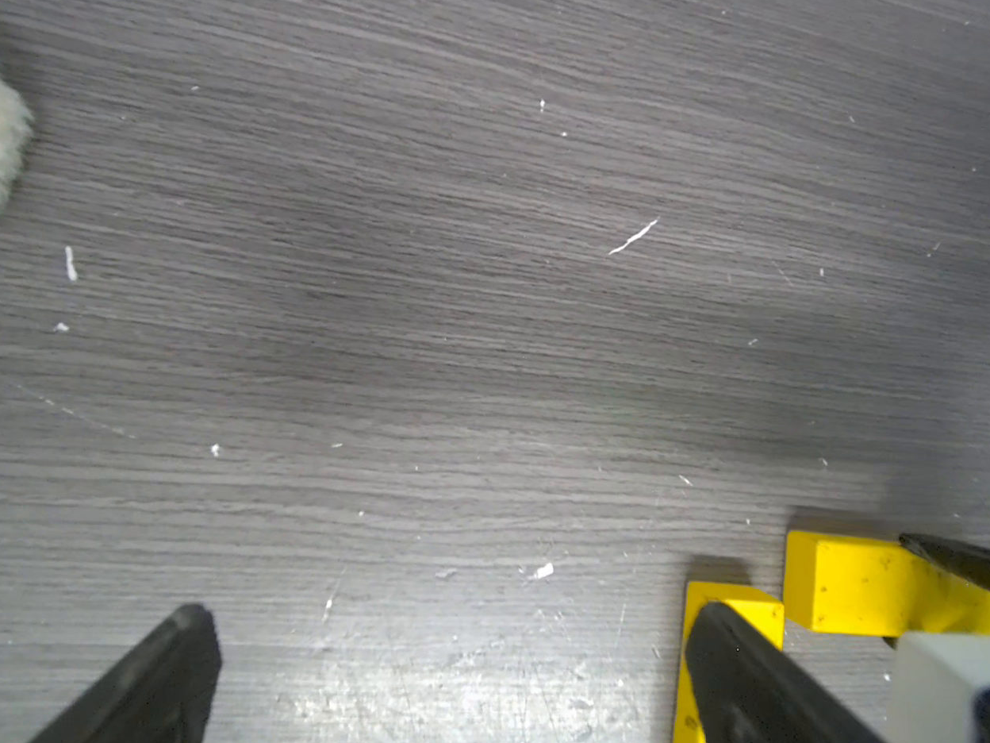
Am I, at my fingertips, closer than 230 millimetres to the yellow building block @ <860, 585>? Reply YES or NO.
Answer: YES
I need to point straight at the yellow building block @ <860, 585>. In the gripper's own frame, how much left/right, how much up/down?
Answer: right 148 millimetres / down 69 millimetres
